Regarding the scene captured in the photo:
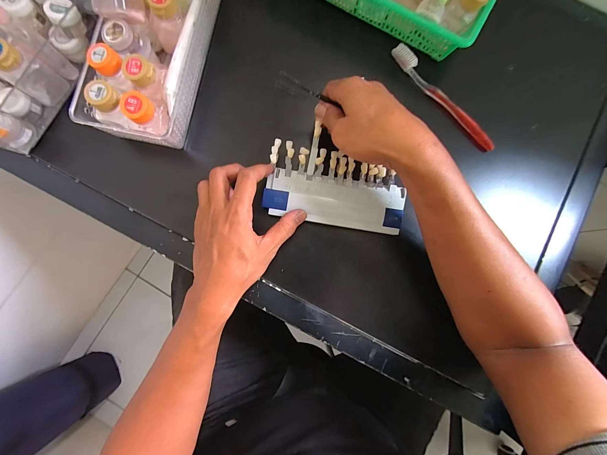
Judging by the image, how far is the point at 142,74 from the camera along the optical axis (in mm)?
293

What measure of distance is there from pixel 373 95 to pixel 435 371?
12.98 inches

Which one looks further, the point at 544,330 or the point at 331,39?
the point at 331,39

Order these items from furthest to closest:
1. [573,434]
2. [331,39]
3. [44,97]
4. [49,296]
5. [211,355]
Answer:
[49,296], [331,39], [44,97], [211,355], [573,434]

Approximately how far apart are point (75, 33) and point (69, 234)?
21.86 inches

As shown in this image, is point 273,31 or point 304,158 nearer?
point 304,158

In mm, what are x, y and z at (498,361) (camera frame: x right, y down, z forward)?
(192, 133, 270)

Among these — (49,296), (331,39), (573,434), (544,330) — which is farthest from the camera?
(49,296)

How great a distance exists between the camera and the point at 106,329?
1.00 m

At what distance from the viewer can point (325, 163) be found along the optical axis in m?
0.34

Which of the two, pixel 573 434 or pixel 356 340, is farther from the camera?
pixel 356 340

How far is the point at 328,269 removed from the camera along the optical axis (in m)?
0.35

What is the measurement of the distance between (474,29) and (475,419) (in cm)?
47.2

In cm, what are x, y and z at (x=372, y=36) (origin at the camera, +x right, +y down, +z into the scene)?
(10.4, -28.5, 40.8)

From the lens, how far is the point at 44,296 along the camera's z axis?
73.5 cm

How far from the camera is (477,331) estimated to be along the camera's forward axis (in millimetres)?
281

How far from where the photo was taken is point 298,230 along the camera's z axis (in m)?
0.35

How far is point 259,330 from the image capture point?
0.45 metres

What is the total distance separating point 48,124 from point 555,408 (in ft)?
2.02

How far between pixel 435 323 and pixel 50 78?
1.930ft

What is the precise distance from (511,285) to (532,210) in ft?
0.71

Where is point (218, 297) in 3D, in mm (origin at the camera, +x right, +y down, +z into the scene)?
(-90, 74, 288)

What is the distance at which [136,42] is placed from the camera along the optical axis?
0.32m
